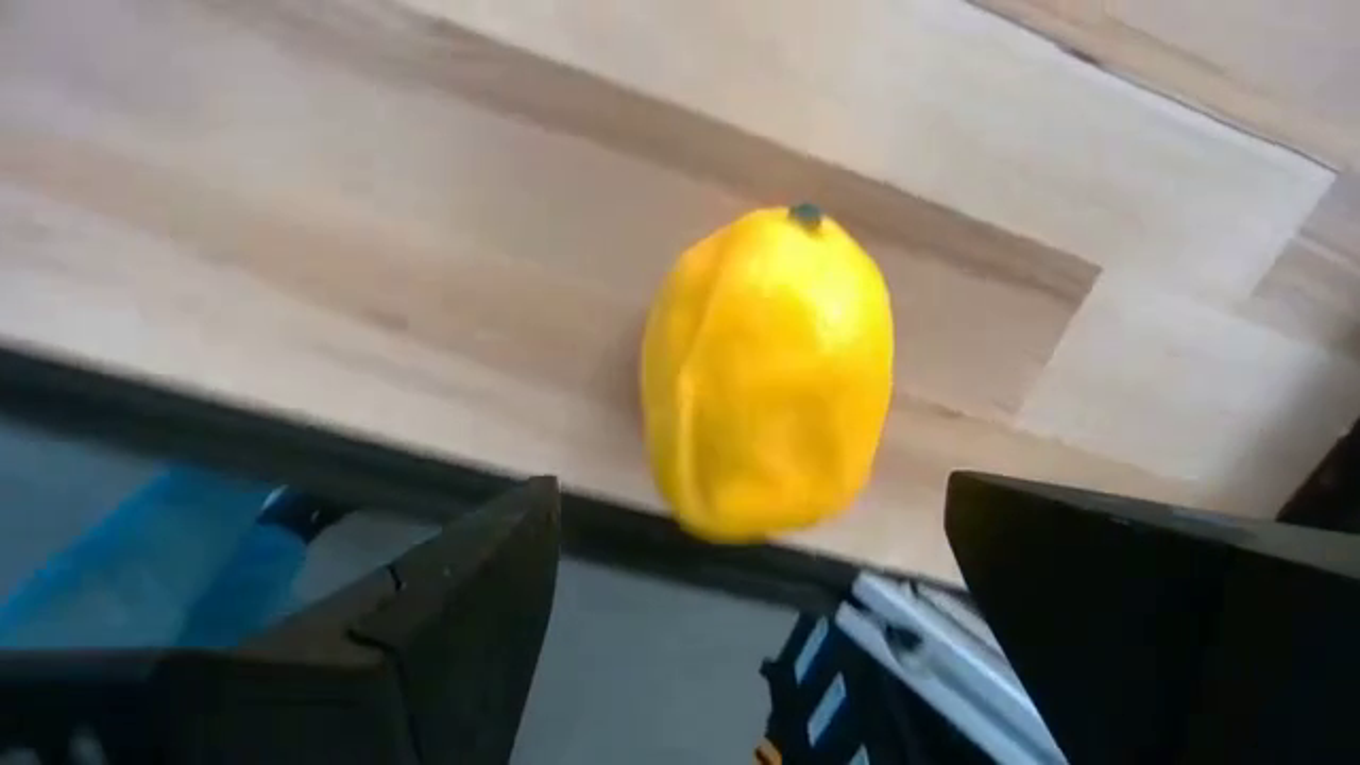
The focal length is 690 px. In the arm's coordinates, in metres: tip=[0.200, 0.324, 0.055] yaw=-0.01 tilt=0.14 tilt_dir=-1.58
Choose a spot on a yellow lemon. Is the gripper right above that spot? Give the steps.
Yellow lemon: at (768, 372)
Going straight down, the gripper lands at: (754, 462)
Gap right in the picture ≈ 0.002 m
Gap up in the picture ≈ 0.017 m
Picture right, in the arm's axes = (cos(yaw), sin(yaw)) = (cos(-0.01), sin(-0.01)) = (1.000, -0.010)
Picture up, in the arm's axes = (-sin(yaw), cos(yaw)) = (0.010, 1.000)
Move = gap right · picture right + gap up · picture up = 0.002 · (1.000, -0.010) + 0.017 · (0.010, 1.000) = (0.002, 0.017) m
Target = tip + move = (0.200, 0.324) + (0.002, 0.017) = (0.202, 0.341) m
Length of the move = √(0.002² + 0.017²) = 0.017 m
Lined up (within 0.02 m)? 0.017 < 0.02, so yes
